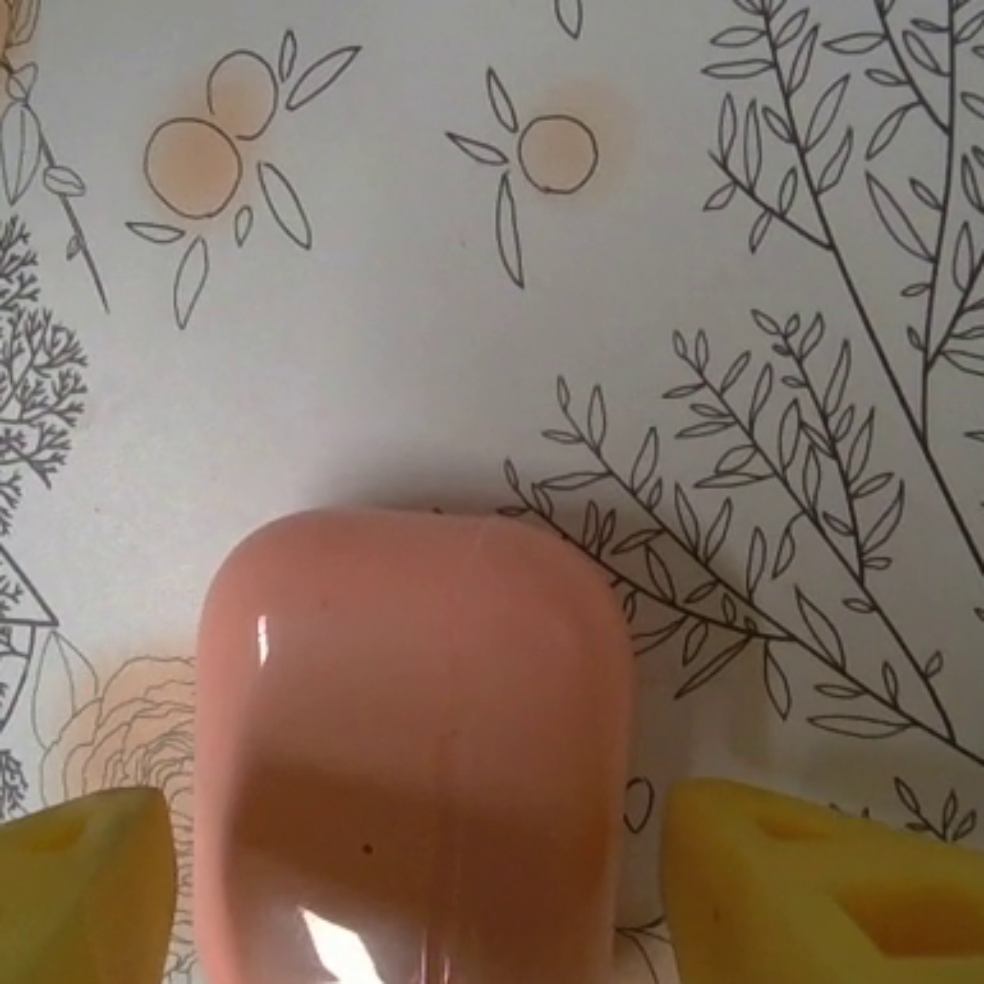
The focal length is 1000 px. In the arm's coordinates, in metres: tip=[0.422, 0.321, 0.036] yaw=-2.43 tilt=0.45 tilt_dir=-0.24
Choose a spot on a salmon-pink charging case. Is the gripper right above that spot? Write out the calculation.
Salmon-pink charging case: pixel (412, 796)
Going straight down, the gripper lands at: (418, 829)
Error right in the image ≈ 0.000 m
Error up in the image ≈ 0.004 m
Image right, in the arm's axes = (cos(yaw), sin(yaw)) = (cos(-2.43), sin(-2.43)) = (-0.757, -0.653)
Image up, in the arm's axes = (-sin(yaw), cos(yaw)) = (0.653, -0.757)
Move = error right · image right + error up · image up = 0.000 · (-0.757, -0.653) + 0.004 · (0.653, -0.757) = (0.003, -0.003) m
New position = tip + move = (0.422, 0.321) + (0.003, -0.003) = (0.425, 0.318) m
Distance to move = √(0.003² + (-0.003)²) = 0.004 m
Lined up (within 0.02 m)? 0.004 < 0.02, so yes
